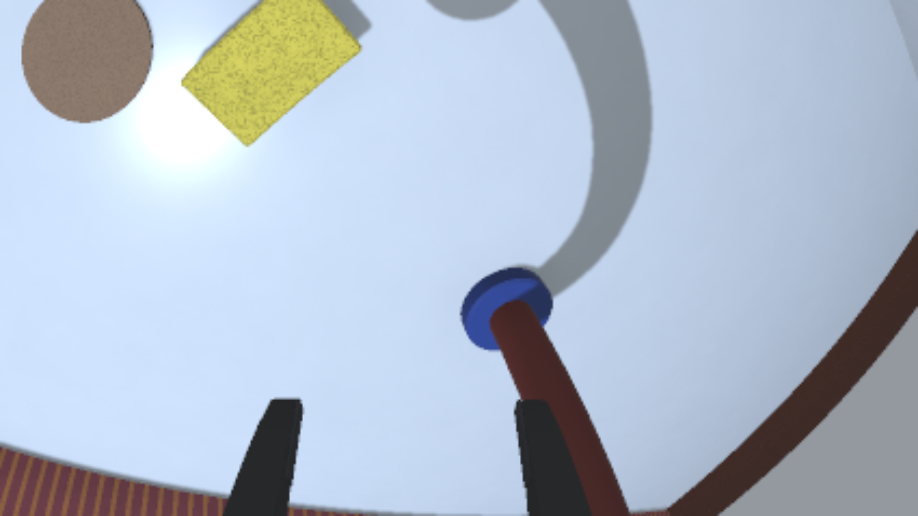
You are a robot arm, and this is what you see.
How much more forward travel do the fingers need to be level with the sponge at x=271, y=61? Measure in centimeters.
22.5 centimeters.
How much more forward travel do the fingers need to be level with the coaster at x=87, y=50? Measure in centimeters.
23.4 centimeters.
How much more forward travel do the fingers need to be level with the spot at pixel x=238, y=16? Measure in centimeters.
26.1 centimeters.
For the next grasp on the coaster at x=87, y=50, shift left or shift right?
Left.
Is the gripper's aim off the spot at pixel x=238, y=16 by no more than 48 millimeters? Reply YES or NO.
NO.
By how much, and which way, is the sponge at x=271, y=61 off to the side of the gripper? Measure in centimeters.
Left 8.3 centimeters.
